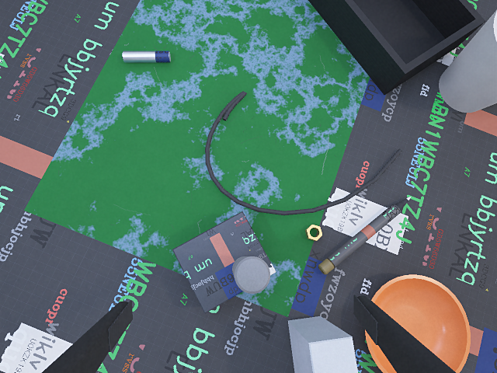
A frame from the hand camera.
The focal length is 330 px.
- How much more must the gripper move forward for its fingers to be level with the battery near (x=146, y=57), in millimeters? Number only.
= 196
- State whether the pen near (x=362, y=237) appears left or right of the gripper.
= right
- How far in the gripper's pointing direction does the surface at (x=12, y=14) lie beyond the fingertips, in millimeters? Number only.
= 214
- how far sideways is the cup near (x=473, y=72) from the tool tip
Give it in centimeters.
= 20.1 to the right
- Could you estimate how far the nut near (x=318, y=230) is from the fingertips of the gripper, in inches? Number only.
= 6.8
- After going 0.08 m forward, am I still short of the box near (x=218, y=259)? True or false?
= true
